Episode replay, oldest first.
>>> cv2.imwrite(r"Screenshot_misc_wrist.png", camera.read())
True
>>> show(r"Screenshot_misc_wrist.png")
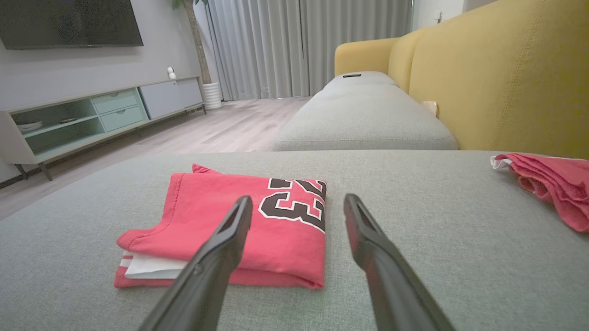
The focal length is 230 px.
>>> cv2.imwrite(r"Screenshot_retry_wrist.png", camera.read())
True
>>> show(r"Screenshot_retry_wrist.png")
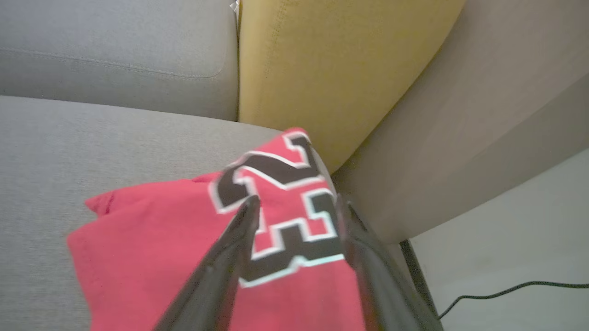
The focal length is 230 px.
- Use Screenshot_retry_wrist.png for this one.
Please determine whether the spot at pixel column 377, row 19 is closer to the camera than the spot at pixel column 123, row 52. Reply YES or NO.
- YES
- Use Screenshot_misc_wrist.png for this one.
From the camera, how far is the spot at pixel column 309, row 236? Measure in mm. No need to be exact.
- 210 millimeters
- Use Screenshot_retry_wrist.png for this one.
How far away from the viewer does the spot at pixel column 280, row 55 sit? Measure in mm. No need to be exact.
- 352 millimeters
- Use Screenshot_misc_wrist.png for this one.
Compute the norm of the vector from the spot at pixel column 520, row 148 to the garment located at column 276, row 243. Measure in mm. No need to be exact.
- 620 millimeters
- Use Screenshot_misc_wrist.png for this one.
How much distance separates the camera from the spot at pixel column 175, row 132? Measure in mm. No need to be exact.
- 2354 millimeters
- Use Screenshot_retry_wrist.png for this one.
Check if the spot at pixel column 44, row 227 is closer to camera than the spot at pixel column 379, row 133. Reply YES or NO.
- YES
